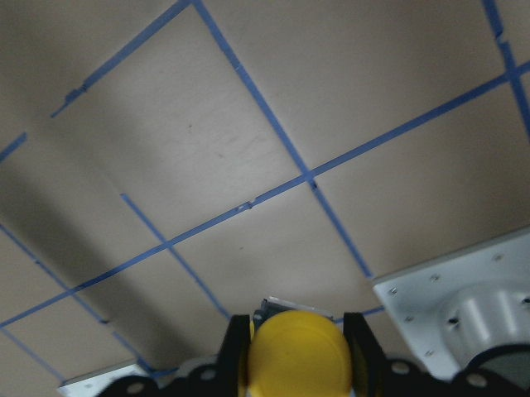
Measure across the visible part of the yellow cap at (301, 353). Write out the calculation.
Physical span: about 3.8 cm
Opposite edges: (248, 353), (349, 353)
Span in pixels = 349 - 248 = 101 px
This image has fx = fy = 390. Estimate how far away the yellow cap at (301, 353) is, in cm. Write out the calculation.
Depth = focal length * physical span / span in pixels = 390 * 3.8 / 101 = 14.7 cm
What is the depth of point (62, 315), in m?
0.727
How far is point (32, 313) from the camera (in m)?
0.741
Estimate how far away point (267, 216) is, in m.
0.528
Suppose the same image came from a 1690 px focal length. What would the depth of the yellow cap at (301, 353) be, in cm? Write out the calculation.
Depth = focal length * physical span / span in pixels = 1690 * 3.8 / 101 = 63.6 cm
